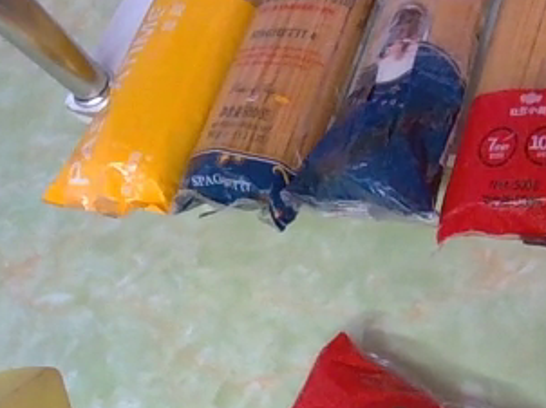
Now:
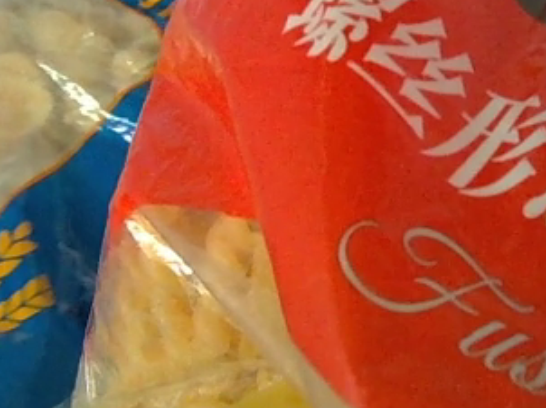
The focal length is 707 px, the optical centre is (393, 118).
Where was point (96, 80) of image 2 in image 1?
out of view
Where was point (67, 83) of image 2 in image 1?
out of view
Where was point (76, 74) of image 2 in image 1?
out of view
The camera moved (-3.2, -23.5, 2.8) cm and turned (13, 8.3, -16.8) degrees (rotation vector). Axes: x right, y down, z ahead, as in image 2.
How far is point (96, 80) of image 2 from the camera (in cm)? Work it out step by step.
Match in image 1: out of view, so can't triangulate
Estimated depth ~ 21.9 cm
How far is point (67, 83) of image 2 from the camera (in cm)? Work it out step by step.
Match in image 1: out of view, so can't triangulate
Estimated depth ~ 21.6 cm
